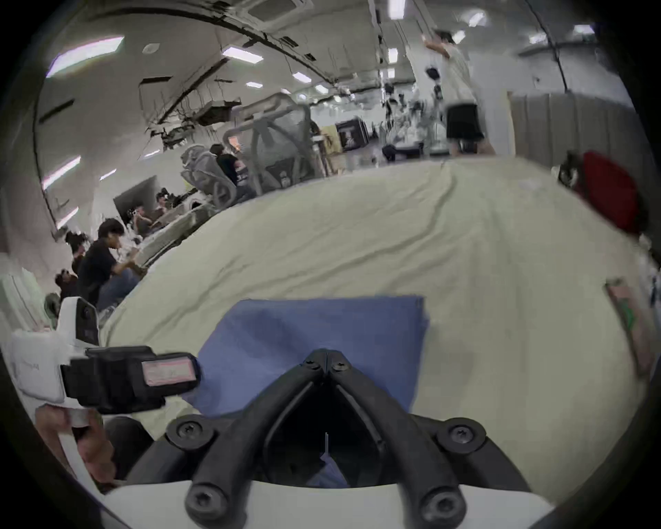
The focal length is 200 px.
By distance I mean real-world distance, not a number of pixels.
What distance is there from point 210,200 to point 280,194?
107.5 centimetres

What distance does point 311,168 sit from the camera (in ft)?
3.759

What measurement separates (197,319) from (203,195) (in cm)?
173.4

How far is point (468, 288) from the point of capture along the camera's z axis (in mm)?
192

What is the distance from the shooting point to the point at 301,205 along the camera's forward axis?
0.660 meters

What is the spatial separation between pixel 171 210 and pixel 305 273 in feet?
11.259

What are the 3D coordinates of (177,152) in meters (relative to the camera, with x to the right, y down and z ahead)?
(-5.452, -3.979, 4.770)

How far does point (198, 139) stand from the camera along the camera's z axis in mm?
5131

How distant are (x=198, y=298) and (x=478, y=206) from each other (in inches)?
24.66

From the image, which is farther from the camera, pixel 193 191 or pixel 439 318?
pixel 193 191

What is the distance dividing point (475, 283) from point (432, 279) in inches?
2.15

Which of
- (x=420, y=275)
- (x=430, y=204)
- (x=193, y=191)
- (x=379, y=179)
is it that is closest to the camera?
(x=420, y=275)

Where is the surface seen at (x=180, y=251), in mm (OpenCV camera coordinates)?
(-751, -66, 796)

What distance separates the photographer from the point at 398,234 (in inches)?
12.78

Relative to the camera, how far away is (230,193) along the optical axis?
1589 millimetres

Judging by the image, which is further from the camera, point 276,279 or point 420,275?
point 276,279

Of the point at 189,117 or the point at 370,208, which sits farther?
the point at 189,117

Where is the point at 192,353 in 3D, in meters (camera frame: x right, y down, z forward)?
(-0.214, 0.137, 0.233)

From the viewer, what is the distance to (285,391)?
2.58 inches

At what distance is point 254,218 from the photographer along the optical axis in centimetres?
72.0

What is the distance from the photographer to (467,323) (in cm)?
16.0

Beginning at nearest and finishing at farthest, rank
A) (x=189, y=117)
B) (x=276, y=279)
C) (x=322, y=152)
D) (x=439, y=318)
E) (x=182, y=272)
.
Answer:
(x=439, y=318) → (x=276, y=279) → (x=182, y=272) → (x=322, y=152) → (x=189, y=117)

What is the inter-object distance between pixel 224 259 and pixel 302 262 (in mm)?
274
